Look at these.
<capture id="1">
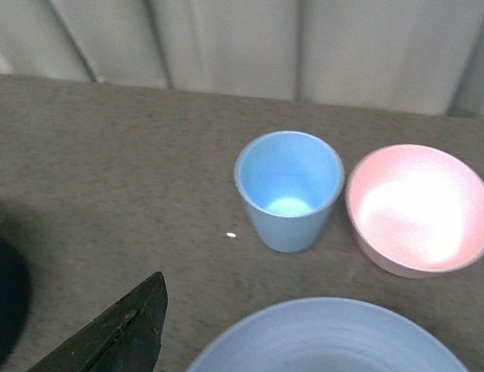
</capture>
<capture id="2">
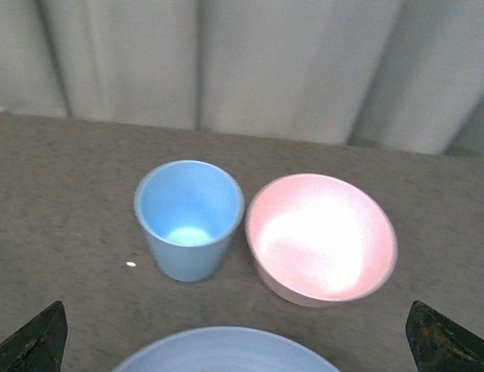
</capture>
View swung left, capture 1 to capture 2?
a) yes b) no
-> b) no
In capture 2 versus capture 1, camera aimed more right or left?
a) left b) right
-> b) right
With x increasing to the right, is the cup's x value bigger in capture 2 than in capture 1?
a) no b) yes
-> a) no
